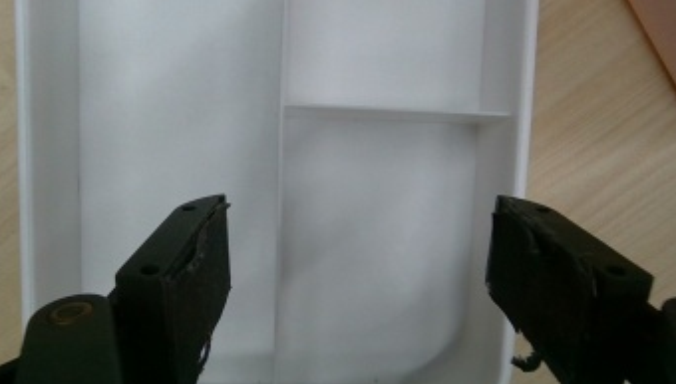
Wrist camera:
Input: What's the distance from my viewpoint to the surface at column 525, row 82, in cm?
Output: Around 14.1 centimeters.
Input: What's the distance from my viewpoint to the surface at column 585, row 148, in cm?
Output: Around 17.2 centimeters.
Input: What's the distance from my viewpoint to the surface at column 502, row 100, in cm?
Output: Around 15.2 centimeters.
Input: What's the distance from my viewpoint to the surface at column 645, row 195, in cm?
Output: Around 17.5 centimeters.
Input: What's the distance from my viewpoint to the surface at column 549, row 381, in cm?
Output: Around 17.5 centimeters.
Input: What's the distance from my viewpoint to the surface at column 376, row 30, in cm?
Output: Around 16.3 centimeters.
